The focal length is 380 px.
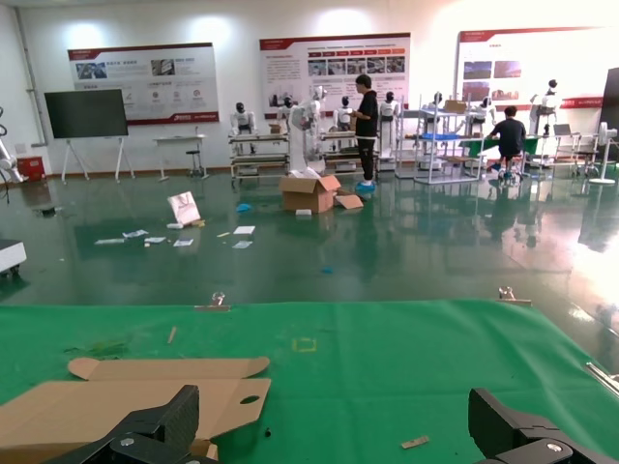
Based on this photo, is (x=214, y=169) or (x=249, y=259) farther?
(x=214, y=169)

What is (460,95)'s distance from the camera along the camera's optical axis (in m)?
5.51

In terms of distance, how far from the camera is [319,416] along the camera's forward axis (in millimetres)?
472

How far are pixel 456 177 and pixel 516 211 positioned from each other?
1.72 m

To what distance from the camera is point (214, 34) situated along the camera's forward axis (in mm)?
5376

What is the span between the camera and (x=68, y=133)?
5636 millimetres

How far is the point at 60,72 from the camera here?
5402 mm

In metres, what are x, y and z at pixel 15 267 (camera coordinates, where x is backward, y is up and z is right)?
(-2.928, -0.257, -2.311)

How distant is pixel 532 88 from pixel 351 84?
2594 millimetres

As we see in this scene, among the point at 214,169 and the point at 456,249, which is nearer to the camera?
the point at 456,249

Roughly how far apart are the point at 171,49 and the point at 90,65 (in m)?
1.18

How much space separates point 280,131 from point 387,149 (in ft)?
5.63

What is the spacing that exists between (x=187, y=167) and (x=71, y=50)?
2231mm

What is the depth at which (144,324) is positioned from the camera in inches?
27.68

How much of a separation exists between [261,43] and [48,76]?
3111 mm

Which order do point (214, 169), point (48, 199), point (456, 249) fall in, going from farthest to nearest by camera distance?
1. point (214, 169)
2. point (48, 199)
3. point (456, 249)

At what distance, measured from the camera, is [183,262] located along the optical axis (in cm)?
304.3

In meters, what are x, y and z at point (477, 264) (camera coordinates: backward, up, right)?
(-2.961, -0.235, 1.298)

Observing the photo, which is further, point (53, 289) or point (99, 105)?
point (99, 105)

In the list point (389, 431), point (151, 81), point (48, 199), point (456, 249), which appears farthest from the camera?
point (151, 81)

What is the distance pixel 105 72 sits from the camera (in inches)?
211.91

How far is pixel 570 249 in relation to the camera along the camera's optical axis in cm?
320.5

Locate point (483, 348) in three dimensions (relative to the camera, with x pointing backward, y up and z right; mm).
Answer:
(-596, -181, 271)
